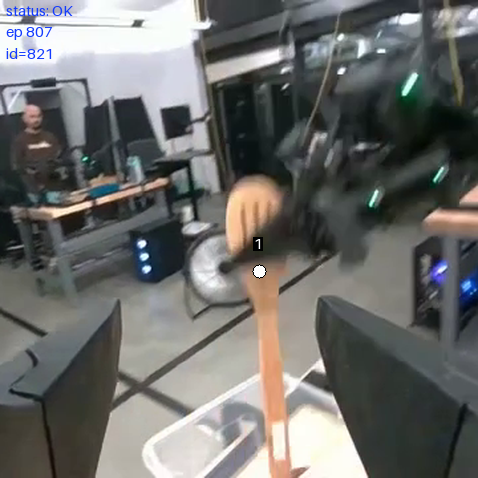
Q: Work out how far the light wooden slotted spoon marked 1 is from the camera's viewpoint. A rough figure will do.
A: 38 centimetres, roughly.
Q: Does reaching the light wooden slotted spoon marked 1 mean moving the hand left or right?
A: Right.
